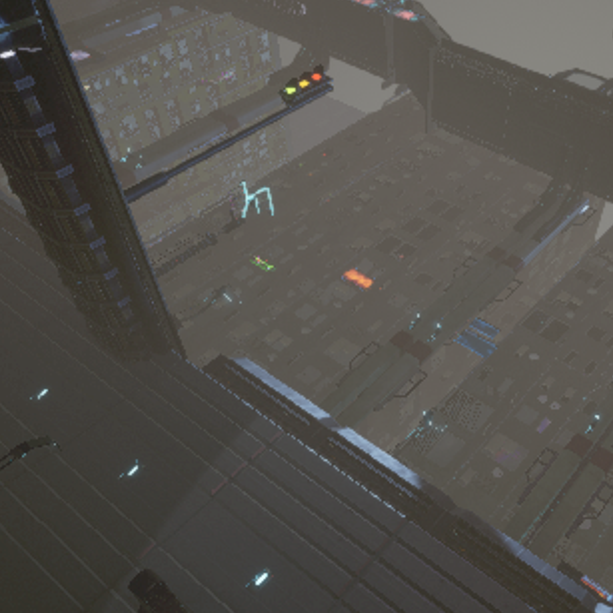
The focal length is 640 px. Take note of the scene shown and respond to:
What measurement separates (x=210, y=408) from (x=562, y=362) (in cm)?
2425

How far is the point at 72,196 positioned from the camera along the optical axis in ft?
74.0

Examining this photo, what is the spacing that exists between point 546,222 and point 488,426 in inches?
507

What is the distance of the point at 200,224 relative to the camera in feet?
166

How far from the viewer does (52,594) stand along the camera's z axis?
2088 cm

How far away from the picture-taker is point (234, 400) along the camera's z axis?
2585 centimetres

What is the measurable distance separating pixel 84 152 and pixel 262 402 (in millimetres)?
10640

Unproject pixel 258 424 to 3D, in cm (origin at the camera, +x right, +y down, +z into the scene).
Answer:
(-173, 462, 2486)

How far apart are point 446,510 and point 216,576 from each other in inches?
320

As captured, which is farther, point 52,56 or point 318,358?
point 318,358

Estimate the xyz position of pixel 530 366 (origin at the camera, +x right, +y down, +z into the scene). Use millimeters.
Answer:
(13874, 3693, 37791)

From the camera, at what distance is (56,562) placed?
854 inches

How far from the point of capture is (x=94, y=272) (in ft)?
80.5

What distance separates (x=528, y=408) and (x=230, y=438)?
2099 cm

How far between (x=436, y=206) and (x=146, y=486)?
34554mm

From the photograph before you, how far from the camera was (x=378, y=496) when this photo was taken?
22559 millimetres

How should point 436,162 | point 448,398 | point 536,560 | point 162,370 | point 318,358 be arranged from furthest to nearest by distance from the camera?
point 436,162, point 318,358, point 448,398, point 162,370, point 536,560

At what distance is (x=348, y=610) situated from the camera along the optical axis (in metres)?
19.3

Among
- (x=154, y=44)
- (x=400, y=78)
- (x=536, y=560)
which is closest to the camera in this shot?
(x=536, y=560)

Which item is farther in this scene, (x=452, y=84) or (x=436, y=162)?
(x=436, y=162)

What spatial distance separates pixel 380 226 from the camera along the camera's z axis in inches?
2044

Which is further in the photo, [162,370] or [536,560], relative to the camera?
[162,370]

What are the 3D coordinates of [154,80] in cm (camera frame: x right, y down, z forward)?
(-1598, -2441, 8075)
